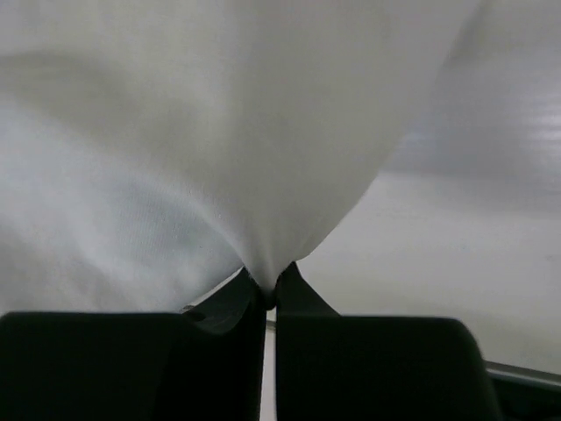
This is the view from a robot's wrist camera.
Input: Order point (159, 195) and point (249, 249) by distance to the camera: which is closest?
Output: Point (249, 249) is nearer.
Input: Order point (104, 120) and point (542, 92) by distance to the camera: which is closest?
Output: Point (542, 92) is nearer.
Input: how far away is point (167, 183) from the camera in this shot
(in mm)
Output: 173 mm from the camera.
Input: Report the depth value at point (308, 124). (in mm)
Output: About 190 mm from the camera.
Input: So how far away from us is point (197, 17) in this picture? (in mm)
Output: Maybe 186 mm.
Input: Measure point (159, 195) to point (308, 124), straight line. (in mm)
Output: Just about 88 mm.
Input: Could you tell me how far apart point (542, 92) and point (104, 120) really are? (in mm)
Output: Somewhere around 228 mm.
